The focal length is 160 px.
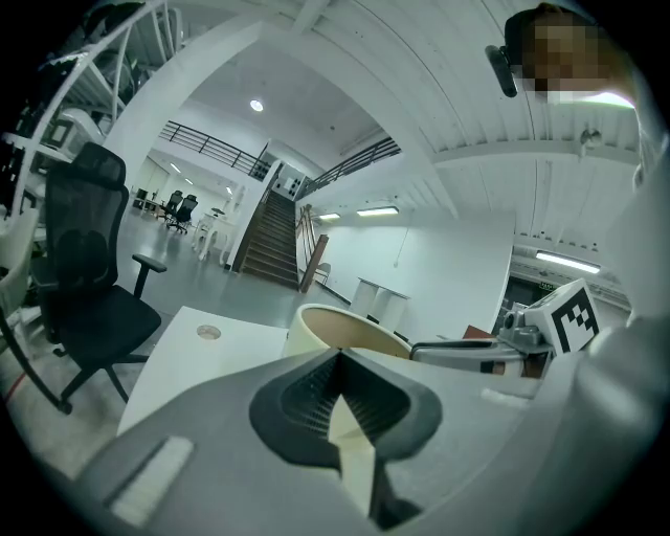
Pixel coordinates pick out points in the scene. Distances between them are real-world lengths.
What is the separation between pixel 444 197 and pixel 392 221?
136.0 cm

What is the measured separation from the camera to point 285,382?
61 mm

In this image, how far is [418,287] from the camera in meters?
2.51

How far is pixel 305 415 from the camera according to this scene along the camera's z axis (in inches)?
2.52

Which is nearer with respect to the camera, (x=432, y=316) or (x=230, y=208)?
(x=432, y=316)

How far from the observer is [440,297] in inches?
86.41

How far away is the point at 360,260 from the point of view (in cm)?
365.6

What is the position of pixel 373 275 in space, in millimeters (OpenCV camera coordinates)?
(767, 121, 3278)

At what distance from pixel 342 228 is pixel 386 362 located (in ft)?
14.96

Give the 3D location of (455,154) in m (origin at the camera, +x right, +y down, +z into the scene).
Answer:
(1.326, -1.293, 1.275)

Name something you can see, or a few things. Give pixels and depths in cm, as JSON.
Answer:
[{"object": "container", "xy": [345, 336], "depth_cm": 27.3}]

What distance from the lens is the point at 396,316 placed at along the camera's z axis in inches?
91.70

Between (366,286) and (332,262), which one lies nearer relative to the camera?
(366,286)

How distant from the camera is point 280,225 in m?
4.04

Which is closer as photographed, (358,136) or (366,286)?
(366,286)

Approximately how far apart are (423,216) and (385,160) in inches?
50.28

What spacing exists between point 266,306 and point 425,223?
2.98 m

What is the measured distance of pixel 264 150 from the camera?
495.9 centimetres
